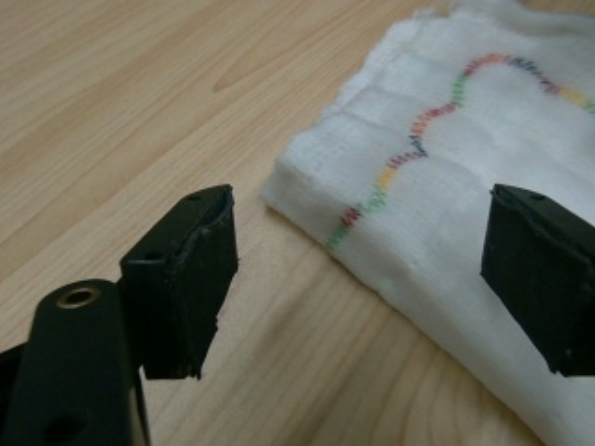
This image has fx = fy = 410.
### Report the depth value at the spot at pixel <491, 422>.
108 mm.

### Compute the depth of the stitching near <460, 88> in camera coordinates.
123 mm.

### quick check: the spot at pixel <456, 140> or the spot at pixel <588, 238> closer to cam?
The spot at pixel <588, 238>.

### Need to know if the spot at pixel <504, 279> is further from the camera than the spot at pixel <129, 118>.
No.

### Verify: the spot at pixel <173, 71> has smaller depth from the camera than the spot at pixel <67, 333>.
No.

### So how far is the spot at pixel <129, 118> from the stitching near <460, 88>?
126 mm.

